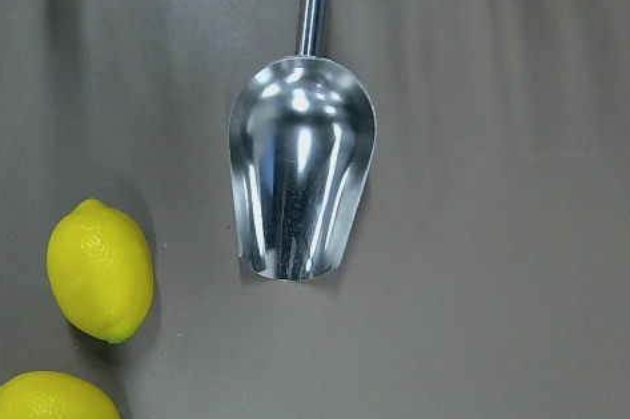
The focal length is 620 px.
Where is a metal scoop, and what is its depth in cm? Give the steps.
Position in the image: (303, 117)
Opposite edges: (232, 112), (373, 112)
Span in the image = 373 - 232 = 141 px
True span ≈ 9.2 cm
Depth = focal length · true span / span in the image = 620 · 9.2 / 141 = 40.5 cm
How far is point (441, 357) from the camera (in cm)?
43.5
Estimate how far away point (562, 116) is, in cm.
44.7
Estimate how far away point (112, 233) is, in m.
0.379
